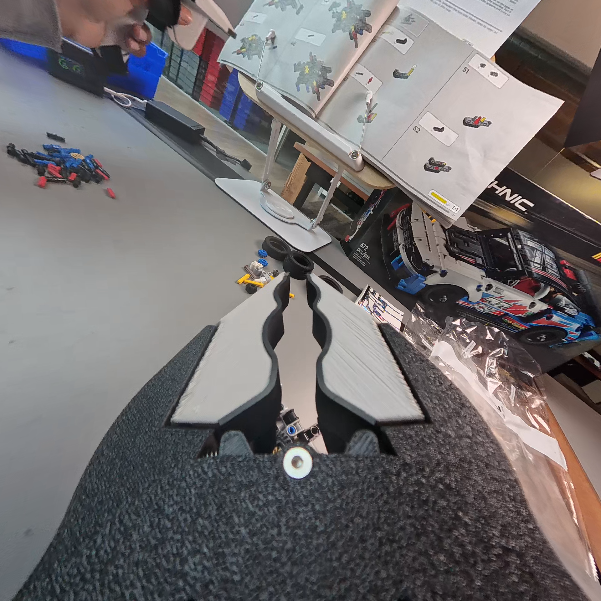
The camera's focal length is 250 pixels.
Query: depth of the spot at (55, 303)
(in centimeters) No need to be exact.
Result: 18 centimeters
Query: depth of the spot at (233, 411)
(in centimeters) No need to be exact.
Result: 7 centimeters
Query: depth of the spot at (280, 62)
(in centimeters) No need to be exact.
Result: 39 centimeters
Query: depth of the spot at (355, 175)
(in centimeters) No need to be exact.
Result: 38 centimeters
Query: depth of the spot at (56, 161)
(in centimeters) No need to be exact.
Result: 27 centimeters
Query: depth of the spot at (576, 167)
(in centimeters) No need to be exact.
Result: 291 centimeters
